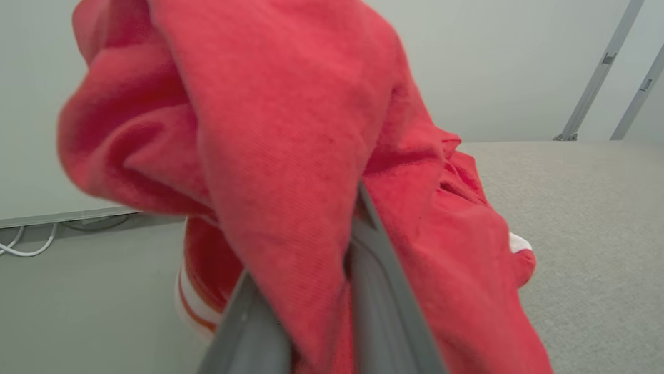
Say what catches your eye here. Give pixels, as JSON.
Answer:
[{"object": "red fabric", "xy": [243, 82]}]

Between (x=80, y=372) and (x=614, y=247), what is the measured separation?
731 millimetres

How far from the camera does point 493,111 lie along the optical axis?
1012 millimetres

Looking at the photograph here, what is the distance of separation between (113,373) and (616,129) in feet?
4.784

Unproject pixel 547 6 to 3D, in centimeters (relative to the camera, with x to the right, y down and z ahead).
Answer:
(55.6, -46.3, 85.4)

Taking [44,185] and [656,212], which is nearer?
[656,212]

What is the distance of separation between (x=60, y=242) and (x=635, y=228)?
972mm

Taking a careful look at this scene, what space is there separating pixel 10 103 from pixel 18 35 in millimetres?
115

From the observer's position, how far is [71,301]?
621mm

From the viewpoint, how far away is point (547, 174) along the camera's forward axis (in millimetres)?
483

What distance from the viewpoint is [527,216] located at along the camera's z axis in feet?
1.272

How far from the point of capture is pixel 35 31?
1.609 feet

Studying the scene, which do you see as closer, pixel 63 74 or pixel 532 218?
pixel 532 218

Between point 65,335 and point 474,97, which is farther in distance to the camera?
point 474,97

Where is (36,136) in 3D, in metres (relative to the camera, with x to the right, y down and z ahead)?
(-0.510, -0.086, 0.576)

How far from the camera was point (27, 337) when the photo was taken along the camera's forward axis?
556 mm

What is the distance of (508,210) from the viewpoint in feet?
1.276

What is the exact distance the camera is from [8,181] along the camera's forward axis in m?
0.599
